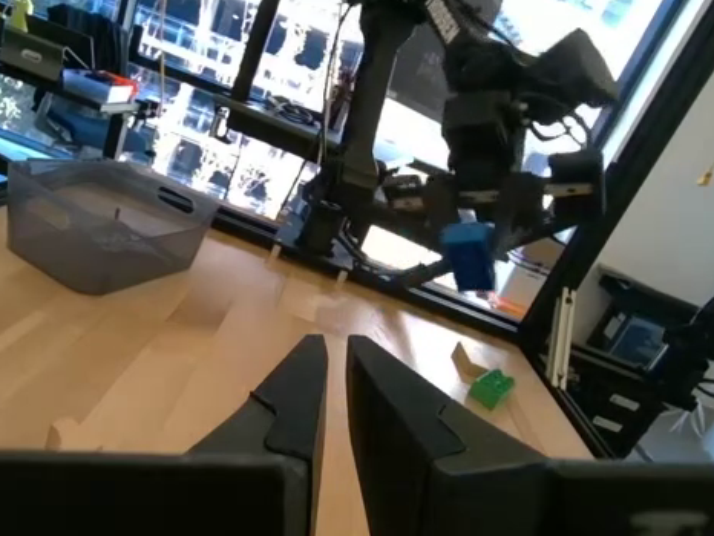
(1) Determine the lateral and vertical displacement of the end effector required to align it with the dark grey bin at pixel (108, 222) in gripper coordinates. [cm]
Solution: left 18.1cm, down 5.9cm
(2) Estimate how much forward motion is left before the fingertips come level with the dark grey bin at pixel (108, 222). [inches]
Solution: 13.7in
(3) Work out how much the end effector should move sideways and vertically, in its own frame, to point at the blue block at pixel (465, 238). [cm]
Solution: right 13.2cm, down 5.8cm
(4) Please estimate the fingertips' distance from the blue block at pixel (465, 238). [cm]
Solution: 33.1cm
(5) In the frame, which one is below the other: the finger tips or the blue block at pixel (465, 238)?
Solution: the finger tips
